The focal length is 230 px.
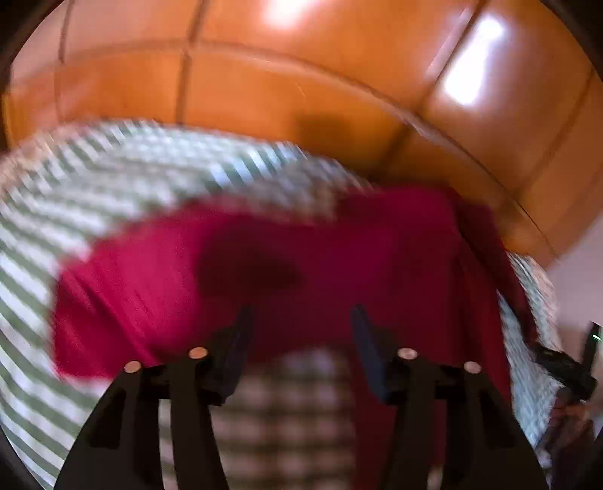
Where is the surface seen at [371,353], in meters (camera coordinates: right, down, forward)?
(0.029, 0.039, 0.086)

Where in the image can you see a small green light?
(597,337)

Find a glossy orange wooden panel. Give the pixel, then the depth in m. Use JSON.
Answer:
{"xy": [301, 83], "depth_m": 0.319}

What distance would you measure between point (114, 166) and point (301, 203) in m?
0.246

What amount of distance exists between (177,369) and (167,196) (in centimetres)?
19.7

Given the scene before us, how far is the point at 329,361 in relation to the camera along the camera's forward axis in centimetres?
16.9

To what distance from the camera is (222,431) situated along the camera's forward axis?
0.115m

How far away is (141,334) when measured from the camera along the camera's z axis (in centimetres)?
12.8

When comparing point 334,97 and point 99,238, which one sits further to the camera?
point 334,97

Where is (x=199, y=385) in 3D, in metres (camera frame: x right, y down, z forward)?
(-0.033, 0.042, 0.063)

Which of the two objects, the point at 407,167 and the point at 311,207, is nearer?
the point at 311,207

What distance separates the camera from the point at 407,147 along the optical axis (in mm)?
394

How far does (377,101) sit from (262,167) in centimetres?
25.2

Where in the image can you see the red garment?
(339, 264)

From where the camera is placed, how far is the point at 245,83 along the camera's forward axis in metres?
0.320

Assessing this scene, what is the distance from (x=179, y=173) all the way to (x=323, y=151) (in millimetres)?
290

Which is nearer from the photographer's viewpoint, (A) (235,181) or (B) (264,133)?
(A) (235,181)

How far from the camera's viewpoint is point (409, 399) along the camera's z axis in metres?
0.055

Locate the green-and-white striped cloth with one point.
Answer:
(75, 234)

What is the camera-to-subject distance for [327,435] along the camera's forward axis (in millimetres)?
133

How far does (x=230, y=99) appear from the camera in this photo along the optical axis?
0.344 metres
